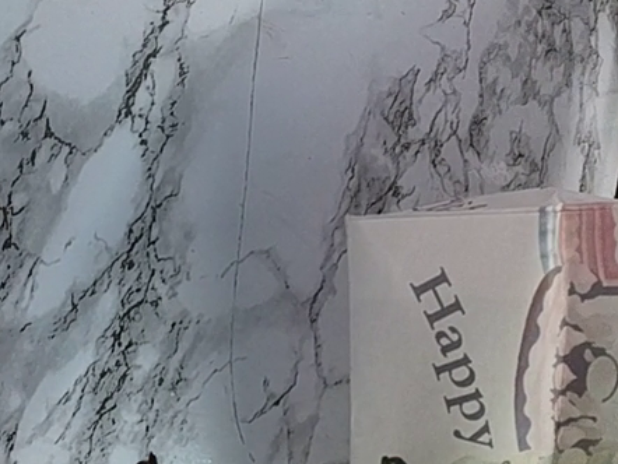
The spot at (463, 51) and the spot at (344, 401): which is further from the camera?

The spot at (463, 51).

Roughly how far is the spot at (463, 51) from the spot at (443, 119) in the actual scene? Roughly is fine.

5 centimetres.

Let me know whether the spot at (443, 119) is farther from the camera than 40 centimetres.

No.

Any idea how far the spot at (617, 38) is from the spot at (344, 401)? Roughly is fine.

42 centimetres.

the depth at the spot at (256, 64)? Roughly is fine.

19 centimetres.

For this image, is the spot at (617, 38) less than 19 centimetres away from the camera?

No.

